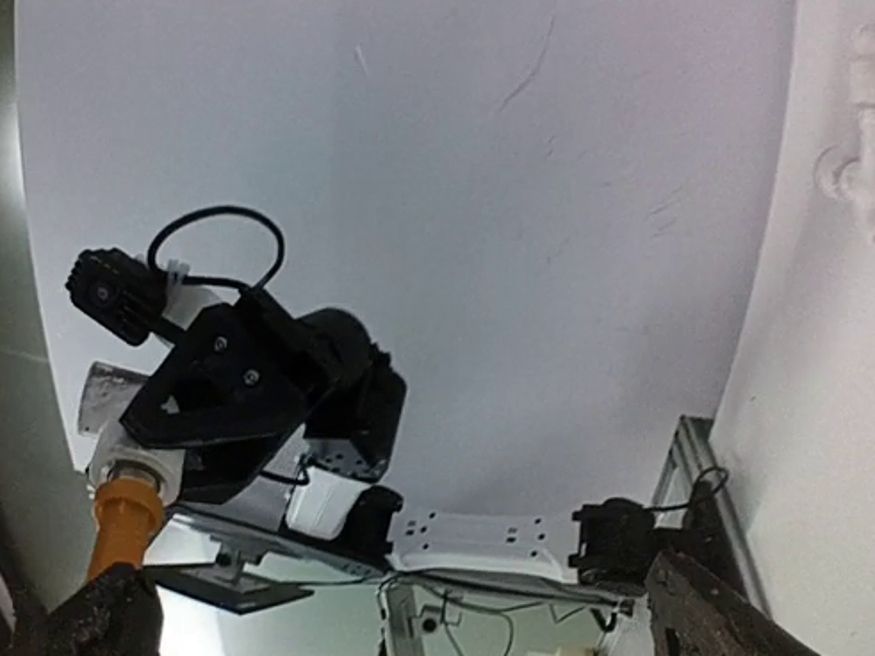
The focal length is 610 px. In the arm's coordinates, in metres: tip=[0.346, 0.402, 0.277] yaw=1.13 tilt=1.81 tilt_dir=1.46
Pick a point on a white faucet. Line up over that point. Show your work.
White faucet: at (870, 132)
Spot straight below the gripper: right of the image
Offset right in the image ≈ 0.343 m (as if seen from straight overhead; perspective puts the point's pixel left of the landing spot)
Offset up in the image ≈ 0.050 m
Image right, in the arm's axes = (cos(yaw), sin(yaw)) = (cos(1.13), sin(1.13)) = (0.427, 0.904)
Image up, in the arm's axes = (-sin(yaw), cos(yaw)) = (-0.904, 0.427)
Move = offset right · image right + offset up · image up = 0.343 · (0.427, 0.904) + 0.050 · (-0.904, 0.427) = (0.101, 0.331) m
Target = tip + move = (0.346, 0.402) + (0.101, 0.331) = (0.447, 0.733) m
Length of the move = √(0.101² + 0.331²) = 0.346 m
Lined up to begin with (within 0.02 m)? 0.346 ≥ 0.02, so no
